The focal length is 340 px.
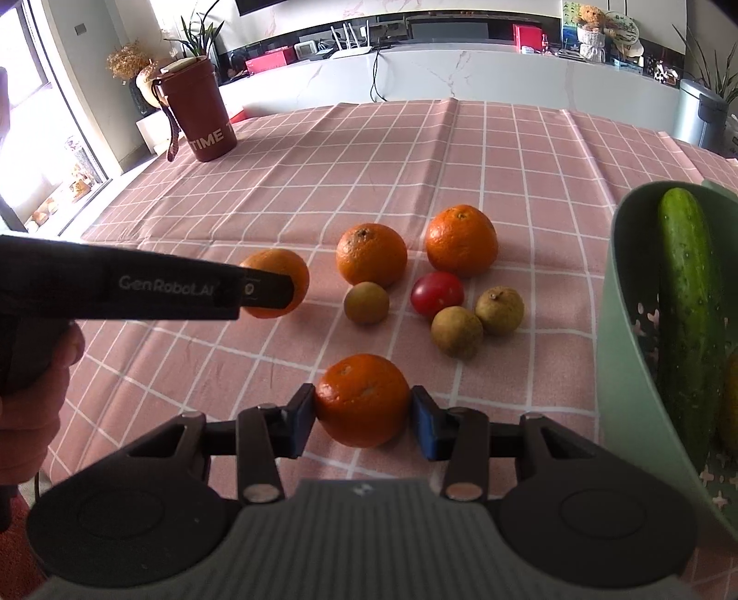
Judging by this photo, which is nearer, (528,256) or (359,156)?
(528,256)

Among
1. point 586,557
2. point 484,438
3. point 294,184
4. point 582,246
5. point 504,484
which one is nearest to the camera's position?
point 586,557

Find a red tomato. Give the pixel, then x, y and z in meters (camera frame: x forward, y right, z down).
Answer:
(436, 293), at (0.181, 0.038, -0.009)

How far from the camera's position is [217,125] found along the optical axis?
0.405 meters

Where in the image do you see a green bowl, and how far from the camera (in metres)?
(621, 323), 0.086 metres

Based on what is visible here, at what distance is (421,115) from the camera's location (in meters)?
0.393

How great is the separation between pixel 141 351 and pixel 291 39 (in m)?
1.994

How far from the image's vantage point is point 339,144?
0.368 m

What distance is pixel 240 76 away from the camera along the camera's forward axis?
1.565 m

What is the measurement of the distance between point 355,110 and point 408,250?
0.330 m

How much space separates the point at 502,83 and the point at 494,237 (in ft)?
4.856

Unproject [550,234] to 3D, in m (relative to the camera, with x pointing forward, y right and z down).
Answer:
(0.219, 0.134, -0.055)

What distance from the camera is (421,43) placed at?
131.6cm

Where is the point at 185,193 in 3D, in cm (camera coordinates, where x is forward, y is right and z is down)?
(38.3, -22.9, -15.0)

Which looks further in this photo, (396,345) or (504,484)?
(396,345)

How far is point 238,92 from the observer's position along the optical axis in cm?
153.2

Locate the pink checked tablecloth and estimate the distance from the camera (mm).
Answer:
[415, 153], 324 mm

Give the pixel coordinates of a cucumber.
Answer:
[687,300]

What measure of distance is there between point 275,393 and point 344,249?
3.61 inches

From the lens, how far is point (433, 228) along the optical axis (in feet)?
0.651

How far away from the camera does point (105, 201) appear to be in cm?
171.9
